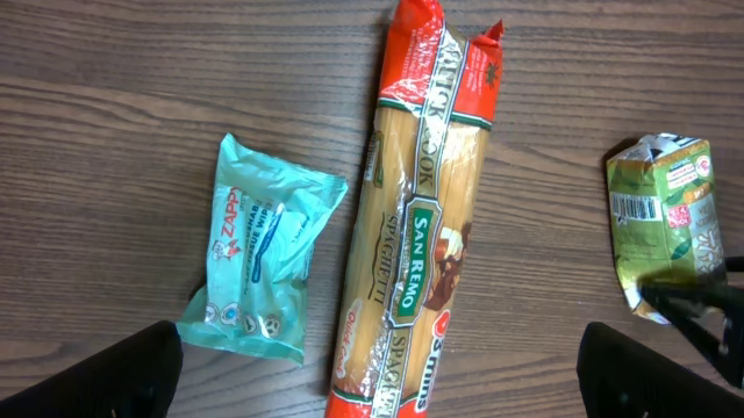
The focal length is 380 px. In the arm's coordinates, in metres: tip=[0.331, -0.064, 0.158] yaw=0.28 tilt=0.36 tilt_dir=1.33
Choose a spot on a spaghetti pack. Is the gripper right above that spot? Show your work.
Spaghetti pack: at (424, 221)
Going straight down, the gripper lands at: (328, 223)
Gap right in the image ≈ 0.053 m
Gap up in the image ≈ 0.009 m
Image right, in the arm's axes = (cos(yaw), sin(yaw)) = (cos(0.28), sin(0.28)) = (0.961, 0.276)
Image up, in the arm's axes = (-sin(yaw), cos(yaw)) = (-0.276, 0.961)
Move = gap right · image right + gap up · image up = 0.053 · (0.961, 0.276) + 0.009 · (-0.276, 0.961) = (0.048, 0.023) m
New position = tip + move = (0.331, -0.064) + (0.048, 0.023) = (0.379, -0.041) m
Length of the move = √(0.048² + 0.023²) = 0.053 m
Lined up (within 0.02 m)? 0.053 ≥ 0.02, so no
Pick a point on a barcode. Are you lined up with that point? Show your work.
Barcode: at (634, 207)
Going straight down, the gripper lands at: (328, 223)
Gap right in the image ≈ 0.221 m
Gap up in the image ≈ 0.010 m
Image right, in the arm's axes = (cos(yaw), sin(yaw)) = (cos(0.28), sin(0.28)) = (0.961, 0.276)
Image up, in the arm's axes = (-sin(yaw), cos(yaw)) = (-0.276, 0.961)
Move = gap right · image right + gap up · image up = 0.221 · (0.961, 0.276) + 0.010 · (-0.276, 0.961) = (0.210, 0.071) m
New position = tip + move = (0.331, -0.064) + (0.210, 0.071) = (0.541, 0.007) m
Length of the move = √(0.210² + 0.071²) = 0.222 m
Lined up (within 0.02 m)? 0.222 ≥ 0.02, so no
